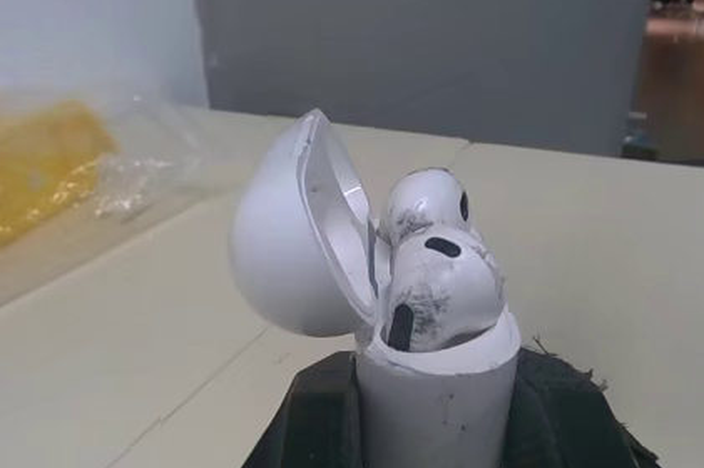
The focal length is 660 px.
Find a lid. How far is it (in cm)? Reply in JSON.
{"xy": [301, 238], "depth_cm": 7.4}
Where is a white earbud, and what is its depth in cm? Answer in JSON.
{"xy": [447, 286], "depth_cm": 7.3}
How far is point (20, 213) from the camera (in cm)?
43.6
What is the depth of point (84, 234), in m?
0.47
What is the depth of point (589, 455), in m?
0.07
